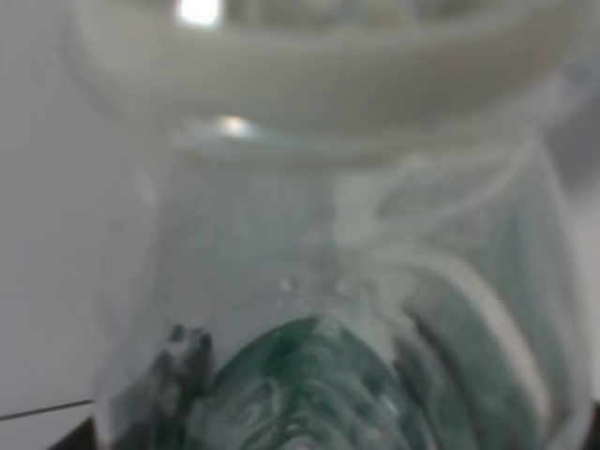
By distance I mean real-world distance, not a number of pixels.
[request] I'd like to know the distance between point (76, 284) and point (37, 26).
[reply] 9 cm
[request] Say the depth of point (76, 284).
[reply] 21 cm
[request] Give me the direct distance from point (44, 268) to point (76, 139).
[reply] 5 cm
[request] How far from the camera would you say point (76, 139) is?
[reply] 19 cm
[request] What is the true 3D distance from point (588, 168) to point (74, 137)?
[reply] 18 cm
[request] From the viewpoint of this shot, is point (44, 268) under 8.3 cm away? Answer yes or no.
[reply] No
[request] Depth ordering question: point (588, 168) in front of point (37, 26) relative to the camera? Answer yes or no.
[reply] No
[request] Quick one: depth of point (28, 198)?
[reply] 20 cm
